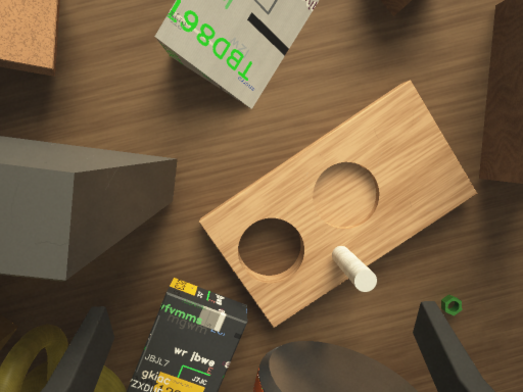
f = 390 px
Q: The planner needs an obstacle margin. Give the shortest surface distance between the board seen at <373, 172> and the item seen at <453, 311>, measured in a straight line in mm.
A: 47 mm
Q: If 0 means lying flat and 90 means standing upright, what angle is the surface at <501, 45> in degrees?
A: 90°
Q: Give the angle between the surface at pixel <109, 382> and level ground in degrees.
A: 90°
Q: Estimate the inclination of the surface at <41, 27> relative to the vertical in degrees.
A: 67°
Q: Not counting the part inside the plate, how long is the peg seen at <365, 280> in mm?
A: 42 mm
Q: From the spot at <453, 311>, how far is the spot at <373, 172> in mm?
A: 97 mm
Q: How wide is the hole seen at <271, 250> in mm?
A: 35 mm
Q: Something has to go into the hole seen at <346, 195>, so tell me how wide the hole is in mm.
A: 35 mm
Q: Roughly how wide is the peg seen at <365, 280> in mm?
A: 10 mm
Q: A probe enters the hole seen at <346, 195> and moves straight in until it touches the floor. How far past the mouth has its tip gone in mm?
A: 5 mm
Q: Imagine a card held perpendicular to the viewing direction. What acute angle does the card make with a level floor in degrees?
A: 7°
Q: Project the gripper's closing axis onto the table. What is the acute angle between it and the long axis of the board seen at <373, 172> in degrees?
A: 33°
